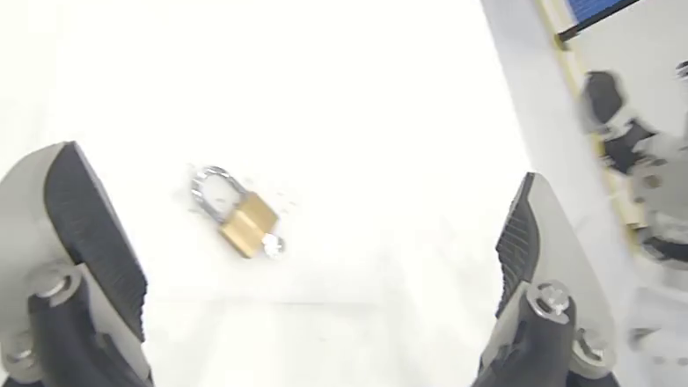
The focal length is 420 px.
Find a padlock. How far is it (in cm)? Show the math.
Pixel: (250, 225)
Edge pixels: (197, 172), (279, 254)
Span in pixels = sqrt((279 - 197)**2 + (254 - 172)**2) = 116 px
Actual span ~ 9.6 cm
Distance from the camera = focal length * actual span / span in pixels = 420 * 9.6 / 116 = 34.8 cm
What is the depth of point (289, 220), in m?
0.372
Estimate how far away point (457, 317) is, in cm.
47.8
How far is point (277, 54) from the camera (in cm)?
41.7
